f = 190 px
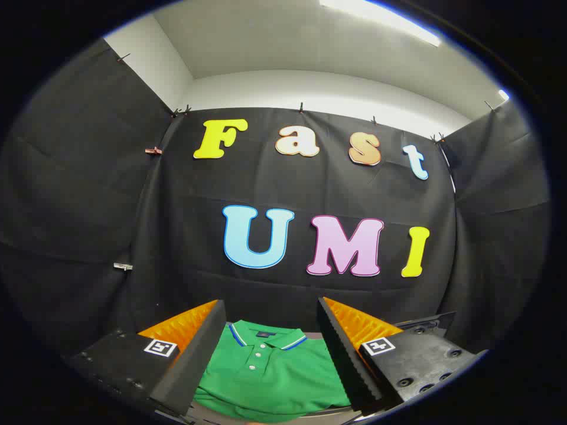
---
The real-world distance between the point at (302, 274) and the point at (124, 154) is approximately 108.4 cm.
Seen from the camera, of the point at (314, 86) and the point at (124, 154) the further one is the point at (314, 86).
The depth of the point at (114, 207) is 60.1 cm.
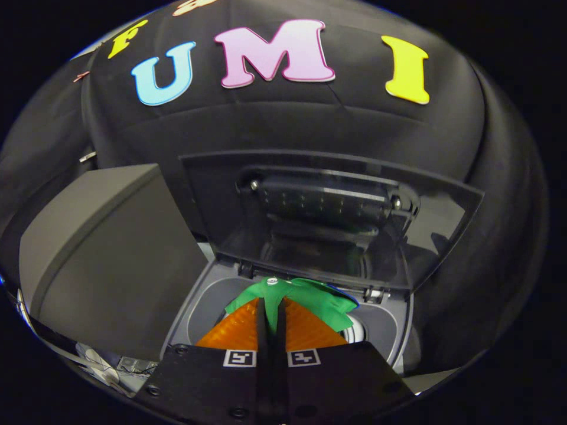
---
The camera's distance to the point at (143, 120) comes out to 55.7 cm.
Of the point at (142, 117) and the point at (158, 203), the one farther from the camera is the point at (142, 117).
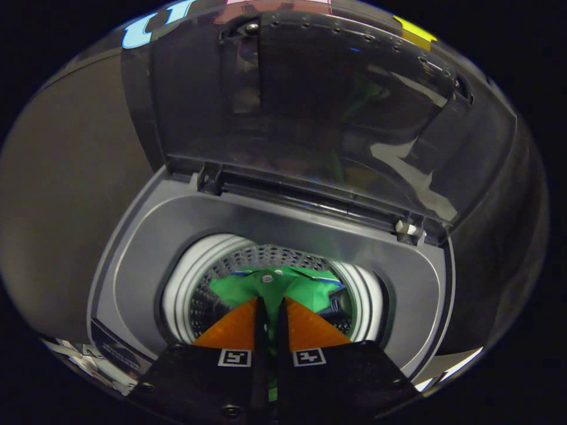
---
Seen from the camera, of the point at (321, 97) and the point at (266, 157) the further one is the point at (266, 157).
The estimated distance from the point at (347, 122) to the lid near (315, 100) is 3.5 cm.
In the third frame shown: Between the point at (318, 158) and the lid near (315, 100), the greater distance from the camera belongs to the point at (318, 158).
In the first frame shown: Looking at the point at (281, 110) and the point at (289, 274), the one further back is the point at (281, 110).
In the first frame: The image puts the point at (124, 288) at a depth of 61.4 cm.
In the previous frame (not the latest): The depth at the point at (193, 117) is 57.0 cm.
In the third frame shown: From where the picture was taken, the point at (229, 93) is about 13.9 cm away.
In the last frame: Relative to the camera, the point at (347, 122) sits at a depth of 14.2 cm.
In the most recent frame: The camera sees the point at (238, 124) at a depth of 16.6 cm.
